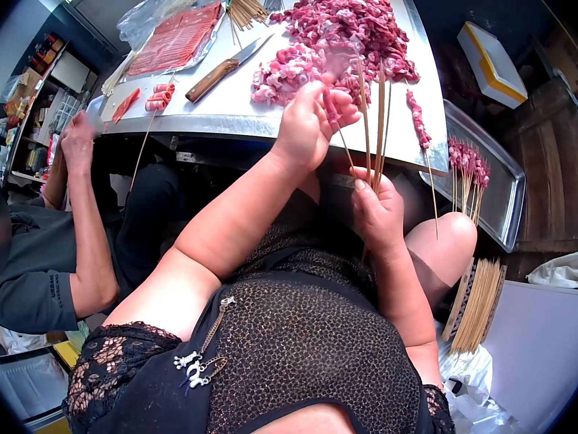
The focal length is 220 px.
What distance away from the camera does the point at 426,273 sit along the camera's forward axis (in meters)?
0.334

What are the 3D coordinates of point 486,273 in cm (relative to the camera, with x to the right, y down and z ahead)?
(66.6, 19.7, 50.6)

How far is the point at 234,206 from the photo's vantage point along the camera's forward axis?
261 mm

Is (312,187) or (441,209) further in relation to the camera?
(441,209)

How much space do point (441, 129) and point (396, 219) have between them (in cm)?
21.0

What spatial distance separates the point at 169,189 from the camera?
0.412 meters

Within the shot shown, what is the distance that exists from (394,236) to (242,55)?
43.2 cm

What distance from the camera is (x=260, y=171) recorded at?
26.1 cm

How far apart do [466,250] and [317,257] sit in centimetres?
28.7

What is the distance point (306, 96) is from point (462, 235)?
351mm

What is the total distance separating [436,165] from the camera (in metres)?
0.302

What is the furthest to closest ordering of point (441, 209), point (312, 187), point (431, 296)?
point (441, 209)
point (312, 187)
point (431, 296)

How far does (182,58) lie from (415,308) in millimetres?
676

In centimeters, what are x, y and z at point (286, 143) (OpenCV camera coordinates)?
(-0.3, -8.4, 24.3)

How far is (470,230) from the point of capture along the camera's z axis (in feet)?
1.015

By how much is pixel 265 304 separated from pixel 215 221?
0.119 meters

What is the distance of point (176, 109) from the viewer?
0.369 metres

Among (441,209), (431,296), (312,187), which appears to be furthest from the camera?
(441,209)

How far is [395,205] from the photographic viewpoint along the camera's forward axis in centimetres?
28.1

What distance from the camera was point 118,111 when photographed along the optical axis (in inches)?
15.33

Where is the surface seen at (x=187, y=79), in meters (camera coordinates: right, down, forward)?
(-0.221, -0.295, 0.376)
